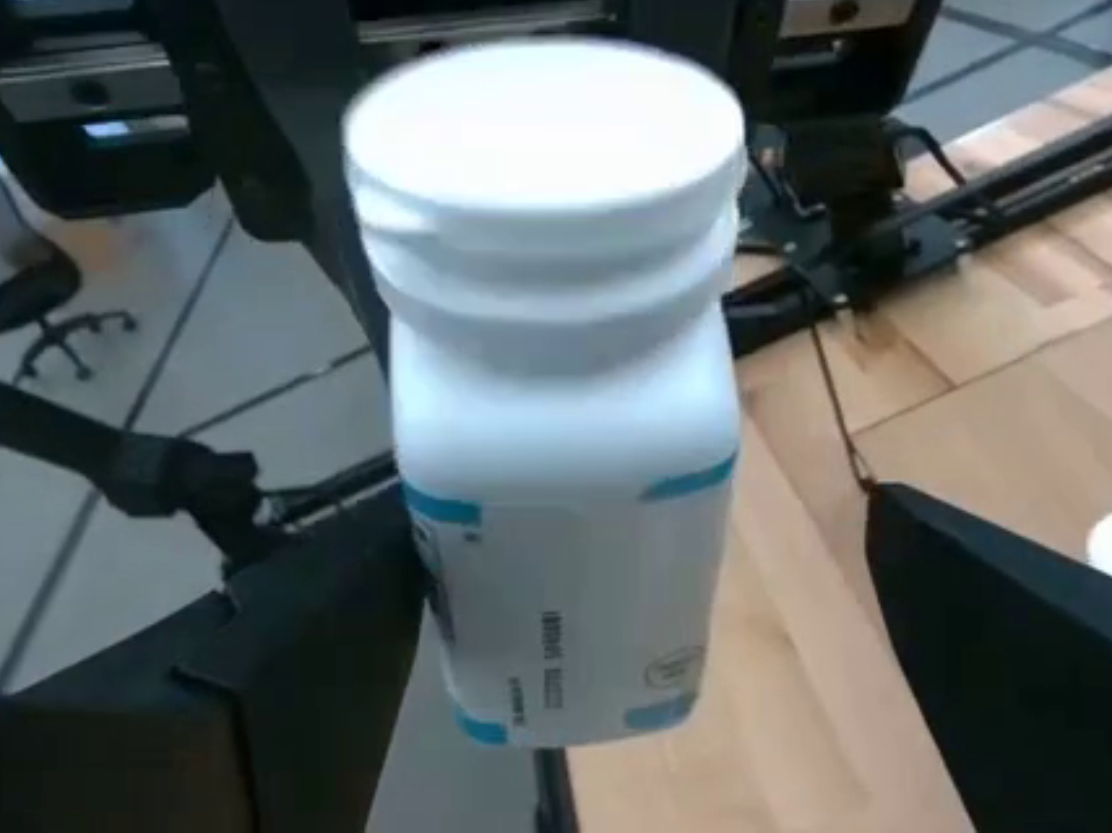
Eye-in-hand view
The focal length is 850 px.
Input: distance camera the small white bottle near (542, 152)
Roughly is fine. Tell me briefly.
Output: 3 in from the camera.
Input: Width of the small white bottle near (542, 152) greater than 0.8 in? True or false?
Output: True.
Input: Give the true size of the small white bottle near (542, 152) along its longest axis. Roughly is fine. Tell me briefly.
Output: That's around 3 in.
